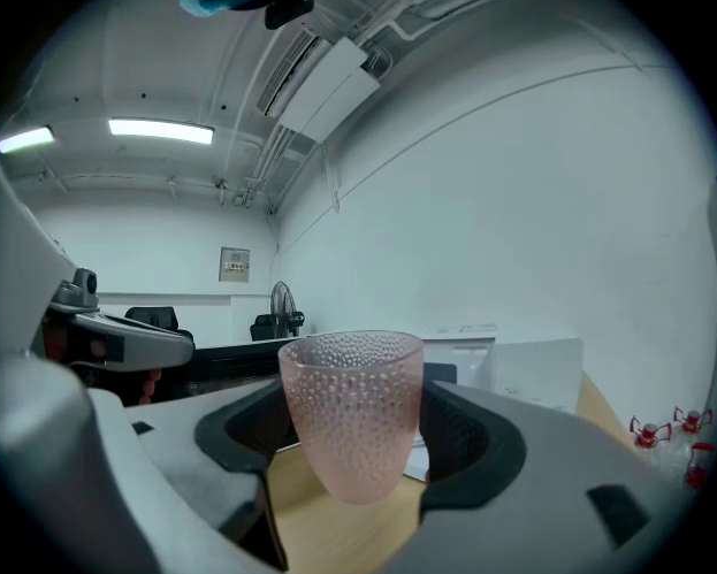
What distance is point (470,295) from the camera at? Tell me briefly. The distance from the camera to point (470,295) is 0.74 m.
Seen from the camera, which is farther off, point (296,262) or point (334,186)? Use a full sentence. From the camera's viewpoint, the farther of point (296,262) and point (334,186) is point (296,262).
For this image, determine the depth of point (412,183). Tell me briefly. From the lens, point (412,183) is about 0.98 m away.
Is point (229,206) farther from the camera than point (405,190)? yes
Please report the distance between the lens and point (222,158). Tell me briefly. The scene depth at point (222,158) is 1.63 m.
Tell me the distance between point (222,158) and point (296,262). Use a full sentence. Taking depth into account, point (222,158) and point (296,262) are 1.77 m apart.
